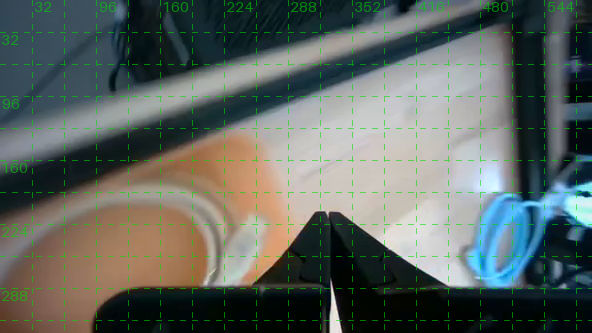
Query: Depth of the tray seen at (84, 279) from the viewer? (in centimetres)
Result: Relative to the camera, the tray seen at (84, 279) sits at a depth of 17.0 centimeters.
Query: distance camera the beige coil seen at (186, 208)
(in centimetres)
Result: The beige coil seen at (186, 208) appears at a camera distance of 19.6 centimeters.
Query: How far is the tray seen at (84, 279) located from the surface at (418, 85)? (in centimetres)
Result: The tray seen at (84, 279) and the surface at (418, 85) sit about 31.6 centimeters from each other.
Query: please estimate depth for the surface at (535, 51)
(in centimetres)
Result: The surface at (535, 51) is at a depth of 40.4 centimeters.
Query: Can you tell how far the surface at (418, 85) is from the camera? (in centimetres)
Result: The range from the camera to the surface at (418, 85) is 30.4 centimeters.
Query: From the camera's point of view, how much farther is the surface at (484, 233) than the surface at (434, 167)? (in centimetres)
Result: The offset in depth of the surface at (484, 233) relative to the surface at (434, 167) is 7.3 centimeters.
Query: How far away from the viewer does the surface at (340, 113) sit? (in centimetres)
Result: The surface at (340, 113) lies at roughly 25.4 centimeters from the camera.
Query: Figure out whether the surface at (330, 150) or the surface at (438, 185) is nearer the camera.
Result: Of the surface at (438, 185) and the surface at (330, 150), the one in front from the camera's view is the surface at (330, 150).
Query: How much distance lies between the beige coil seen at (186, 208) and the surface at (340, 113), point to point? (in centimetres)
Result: Straight-line distance, the beige coil seen at (186, 208) to the surface at (340, 113): 14.3 centimeters.
